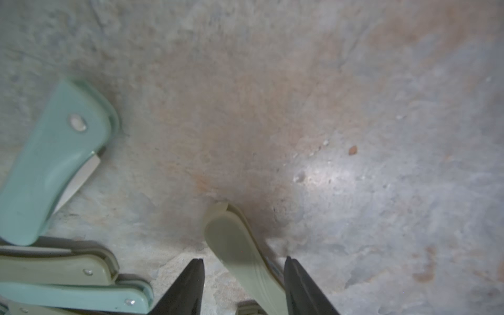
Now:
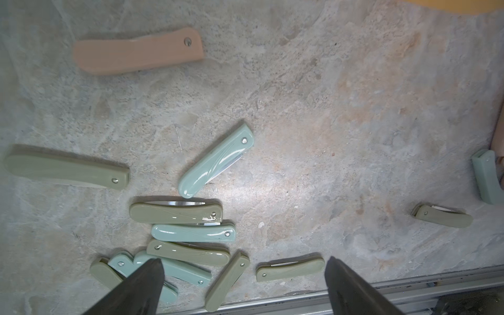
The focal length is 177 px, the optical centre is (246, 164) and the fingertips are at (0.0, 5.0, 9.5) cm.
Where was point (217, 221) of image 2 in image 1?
[104, 282]
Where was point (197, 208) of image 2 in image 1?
[57, 260]
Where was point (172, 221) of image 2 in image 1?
[22, 280]
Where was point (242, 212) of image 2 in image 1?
[155, 264]
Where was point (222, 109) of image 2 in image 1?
[11, 37]
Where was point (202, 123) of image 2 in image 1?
out of view
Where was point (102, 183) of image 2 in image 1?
out of view
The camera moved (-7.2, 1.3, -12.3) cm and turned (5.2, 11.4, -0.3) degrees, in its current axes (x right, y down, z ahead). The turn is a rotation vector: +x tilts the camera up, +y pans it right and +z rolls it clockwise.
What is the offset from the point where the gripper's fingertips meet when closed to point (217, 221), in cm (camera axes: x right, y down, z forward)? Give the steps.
In image 1: (104, 282)
Lens distortion: small
Corrected for the turn = (104, 282) rotated by (-5.2, -11.4, 0.3) degrees = (17, 337)
Disparity in x = 17 - 217 = -200 px
Pixels from centre = 17 - 246 = -229 px
Depth = (focal length * move right - pixels from centre * move ahead) / disparity = (177 * (-7.2) - (-229) * (-12.3)) / (-200) = (-1274.4 - 2816.7) / (-200) = -4091.1 / (-200) = 20.5 cm
Right of the camera ~ -3.3 cm
Down from the camera ~ 6.2 cm
From the fingertips = (right, down, depth) - fingertips = (-3.3, 6.2, 20.5) - (0.0, 5.0, 9.5) = (-3.3, 1.2, 11.0) cm
Is that point where the fingertips would close? no
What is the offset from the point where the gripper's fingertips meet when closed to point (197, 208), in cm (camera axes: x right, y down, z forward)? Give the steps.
In image 1: (57, 260)
Lens distortion: small
Corrected for the turn = (57, 260) rotated by (-5.2, -11.4, 0.3) degrees = (-61, 316)
Disparity in x = -61 - 197 = -258 px
Pixels from centre = -61 - 246 = -307 px
Depth = (focal length * move right - pixels from centre * move ahead) / disparity = (177 * (-7.2) - (-307) * (-12.3)) / (-258) = (-1274.4 - 3776.1) / (-258) = -5050.5 / (-258) = 19.6 cm
Right of the camera ~ -5.3 cm
Down from the camera ~ 4.5 cm
From the fingertips = (right, down, depth) - fingertips = (-5.3, 4.5, 19.6) - (0.0, 5.0, 9.5) = (-5.3, -0.5, 10.1) cm
Is that point where the fingertips would close? no
